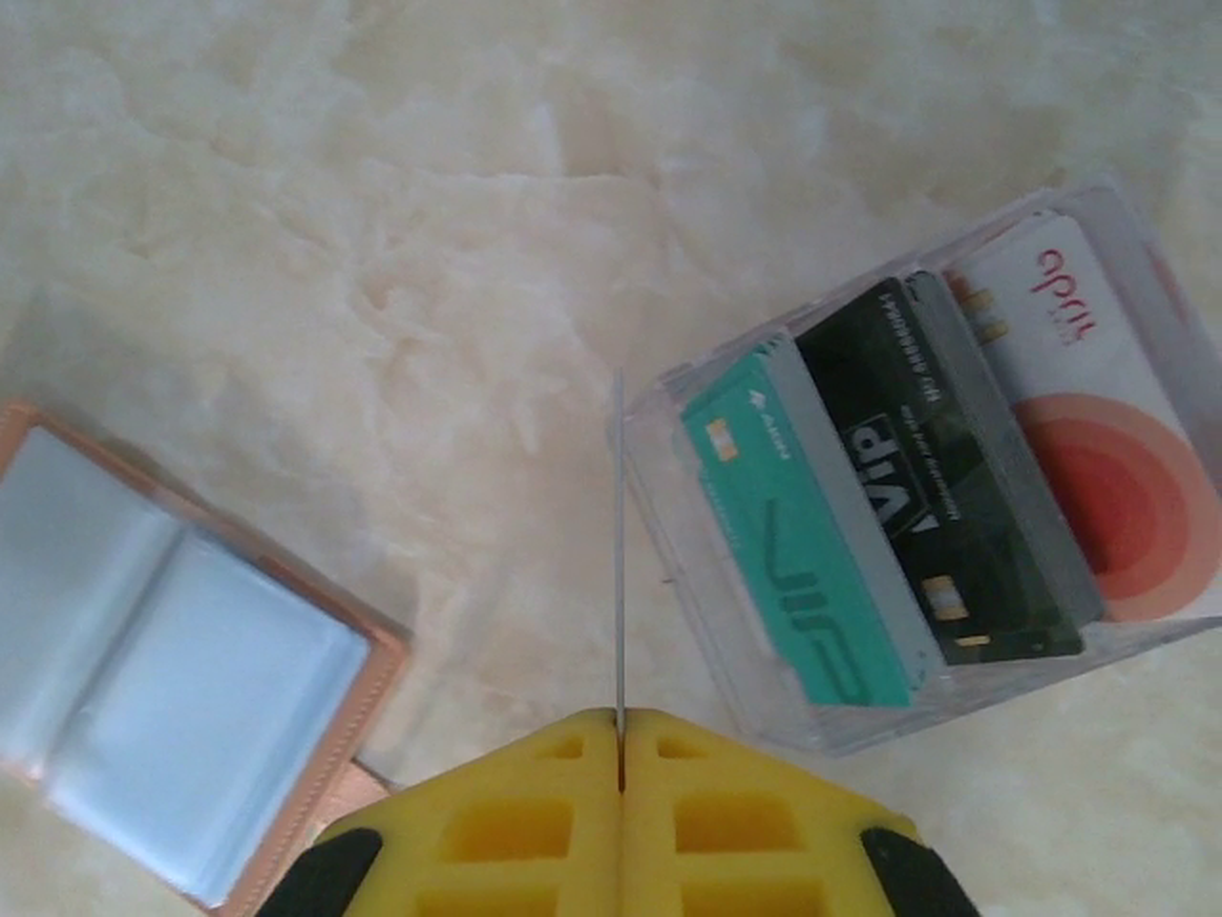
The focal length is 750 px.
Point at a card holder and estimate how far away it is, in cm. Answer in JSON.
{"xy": [193, 688], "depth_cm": 23.1}
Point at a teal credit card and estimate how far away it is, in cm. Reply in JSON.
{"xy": [808, 587], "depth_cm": 18.0}
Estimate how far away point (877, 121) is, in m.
0.24
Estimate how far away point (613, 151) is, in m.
0.24
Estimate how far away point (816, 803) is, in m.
0.07
